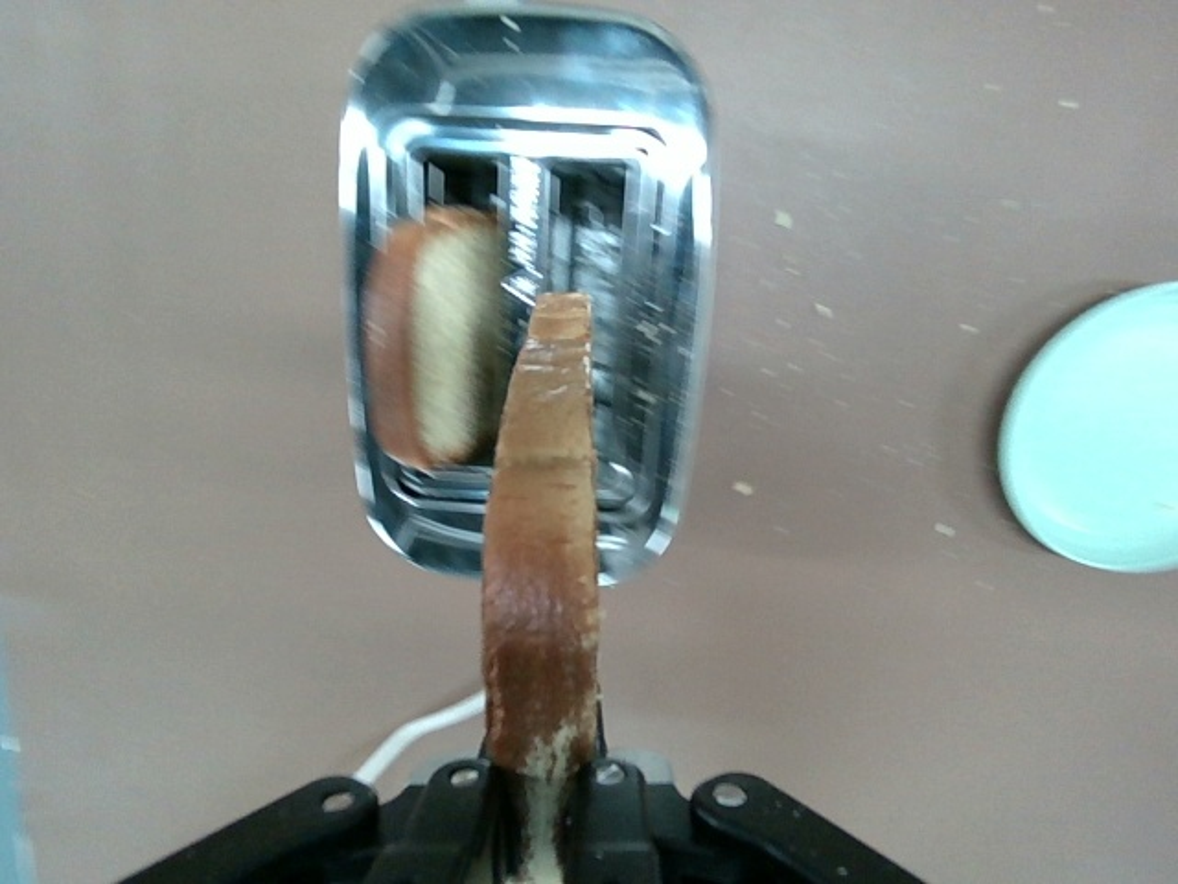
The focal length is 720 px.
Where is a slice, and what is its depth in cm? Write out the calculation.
Position in the image: (545, 553)
Edge pixels: (483, 588), (597, 588)
Size in the image = 597 − 483 = 114 px
Actual size ≈ 1.8 cm
Distance = focal length × actual size ÷ size in the image = 720 × 1.8 ÷ 114 = 11.4 cm
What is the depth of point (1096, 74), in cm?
42.4
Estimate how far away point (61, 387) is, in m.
0.513
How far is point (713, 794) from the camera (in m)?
0.109
